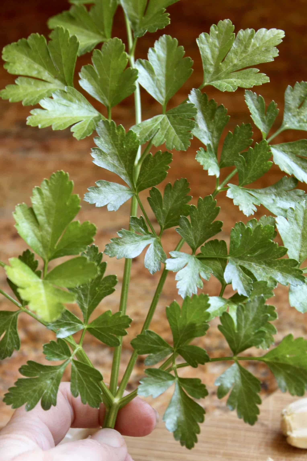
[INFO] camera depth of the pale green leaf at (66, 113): 36.4 centimeters
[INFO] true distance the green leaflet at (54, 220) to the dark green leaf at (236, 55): 12.8 centimeters
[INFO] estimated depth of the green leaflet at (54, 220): 31.3 centimeters
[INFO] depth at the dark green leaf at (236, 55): 36.6 centimeters
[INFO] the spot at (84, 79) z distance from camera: 36.7 centimeters
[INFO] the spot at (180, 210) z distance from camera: 35.8 centimeters
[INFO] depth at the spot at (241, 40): 36.5 centimeters
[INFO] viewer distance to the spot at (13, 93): 37.8 centimeters
